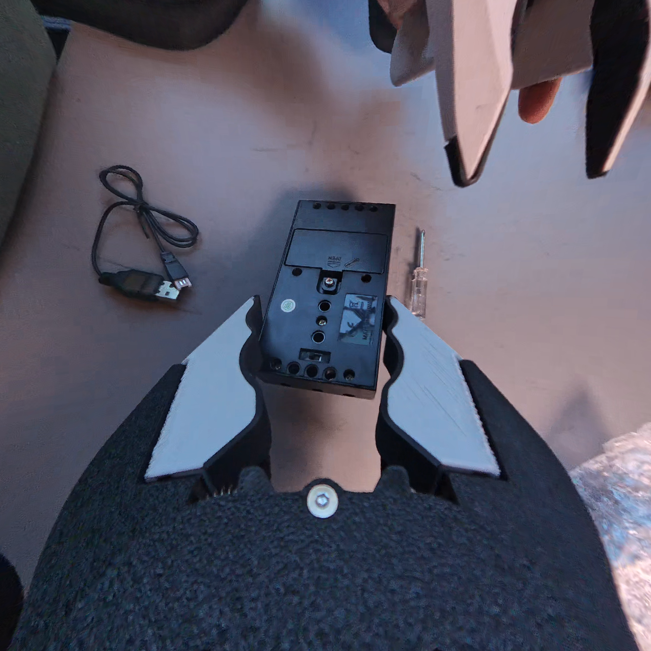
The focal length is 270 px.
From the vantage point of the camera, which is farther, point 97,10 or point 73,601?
point 97,10

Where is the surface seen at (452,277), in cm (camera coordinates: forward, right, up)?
(18.1, 8.4, 3.1)

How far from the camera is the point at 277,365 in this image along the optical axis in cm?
12.5

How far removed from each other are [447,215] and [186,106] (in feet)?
0.648

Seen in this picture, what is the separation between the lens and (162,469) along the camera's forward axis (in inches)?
2.39

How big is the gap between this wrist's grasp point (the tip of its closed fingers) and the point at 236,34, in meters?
0.217

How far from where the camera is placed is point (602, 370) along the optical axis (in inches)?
6.85

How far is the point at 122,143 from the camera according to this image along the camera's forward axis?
7.33 inches

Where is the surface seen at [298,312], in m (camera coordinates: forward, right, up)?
(0.131, -0.013, 0.006)

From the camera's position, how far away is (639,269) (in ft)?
0.607

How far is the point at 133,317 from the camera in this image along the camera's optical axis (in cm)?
17.0

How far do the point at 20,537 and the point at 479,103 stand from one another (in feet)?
0.954

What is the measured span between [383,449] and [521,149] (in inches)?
9.30

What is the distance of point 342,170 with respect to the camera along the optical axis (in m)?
0.189

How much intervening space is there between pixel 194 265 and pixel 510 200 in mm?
219

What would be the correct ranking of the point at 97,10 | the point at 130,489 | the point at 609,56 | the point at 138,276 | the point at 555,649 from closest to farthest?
the point at 555,649 < the point at 130,489 < the point at 609,56 < the point at 138,276 < the point at 97,10

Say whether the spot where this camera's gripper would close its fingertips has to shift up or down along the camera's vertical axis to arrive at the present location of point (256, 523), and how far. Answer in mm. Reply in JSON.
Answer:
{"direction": "down", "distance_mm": 50}

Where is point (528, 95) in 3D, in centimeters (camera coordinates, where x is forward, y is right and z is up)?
(13.3, 9.9, 11.3)

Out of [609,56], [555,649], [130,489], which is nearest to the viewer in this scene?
[555,649]

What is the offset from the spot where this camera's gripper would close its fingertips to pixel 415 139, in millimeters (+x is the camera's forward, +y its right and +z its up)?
(42, 64, 118)

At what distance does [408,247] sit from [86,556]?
19.1 centimetres

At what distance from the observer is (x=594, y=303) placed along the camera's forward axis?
0.593 ft

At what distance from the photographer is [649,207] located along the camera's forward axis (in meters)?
0.192

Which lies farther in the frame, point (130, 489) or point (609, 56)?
point (609, 56)

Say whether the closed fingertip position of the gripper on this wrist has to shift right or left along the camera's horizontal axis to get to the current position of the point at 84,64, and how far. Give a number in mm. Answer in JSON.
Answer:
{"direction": "left", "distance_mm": 171}

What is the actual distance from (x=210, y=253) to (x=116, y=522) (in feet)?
0.509

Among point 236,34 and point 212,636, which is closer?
point 212,636
